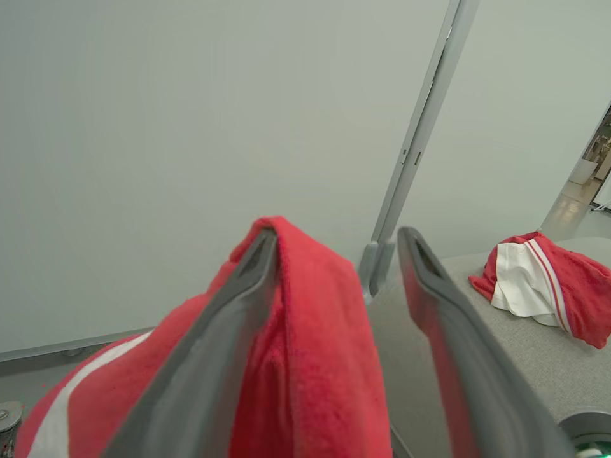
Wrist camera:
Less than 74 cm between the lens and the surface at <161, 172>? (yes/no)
yes
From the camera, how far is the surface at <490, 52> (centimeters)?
68.8 cm
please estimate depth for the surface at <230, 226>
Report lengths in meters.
0.616 m
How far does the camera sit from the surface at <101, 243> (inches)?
20.6 in
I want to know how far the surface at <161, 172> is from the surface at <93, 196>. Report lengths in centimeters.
10.1 cm
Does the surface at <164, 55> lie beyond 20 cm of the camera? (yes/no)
yes
